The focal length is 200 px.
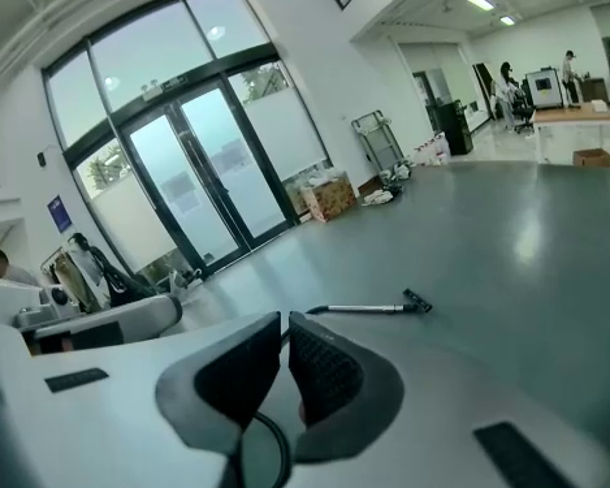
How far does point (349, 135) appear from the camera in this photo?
8.628 feet

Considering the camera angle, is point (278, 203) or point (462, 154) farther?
point (462, 154)

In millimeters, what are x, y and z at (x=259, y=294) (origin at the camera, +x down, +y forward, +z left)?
(475, 1777, 413)

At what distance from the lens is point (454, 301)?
921 mm

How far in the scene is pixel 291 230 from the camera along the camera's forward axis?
285.5cm

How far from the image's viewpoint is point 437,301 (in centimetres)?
98.0

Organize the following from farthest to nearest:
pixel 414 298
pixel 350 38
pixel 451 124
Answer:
pixel 451 124 → pixel 350 38 → pixel 414 298

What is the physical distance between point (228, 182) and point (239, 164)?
297 millimetres

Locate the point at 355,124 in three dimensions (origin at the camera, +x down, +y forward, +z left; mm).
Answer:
(-1742, 2550, -786)

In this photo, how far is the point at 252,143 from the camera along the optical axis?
7.743 feet

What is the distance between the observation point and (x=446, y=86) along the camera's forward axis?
349.7cm

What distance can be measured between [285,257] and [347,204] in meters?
1.171

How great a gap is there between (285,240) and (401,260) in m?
1.609

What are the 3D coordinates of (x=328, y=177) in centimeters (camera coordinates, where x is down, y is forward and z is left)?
(-86.3, 247.4, -31.7)

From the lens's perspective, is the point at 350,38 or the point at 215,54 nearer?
the point at 215,54

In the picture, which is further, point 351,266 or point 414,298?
point 351,266

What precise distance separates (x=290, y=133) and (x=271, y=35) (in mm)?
1559

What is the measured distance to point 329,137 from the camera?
2.551m

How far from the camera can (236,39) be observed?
1.783m

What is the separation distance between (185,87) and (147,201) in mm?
1590

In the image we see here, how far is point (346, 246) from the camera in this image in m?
1.889

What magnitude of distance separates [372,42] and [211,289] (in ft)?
15.325

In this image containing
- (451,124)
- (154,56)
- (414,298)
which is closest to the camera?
(414,298)
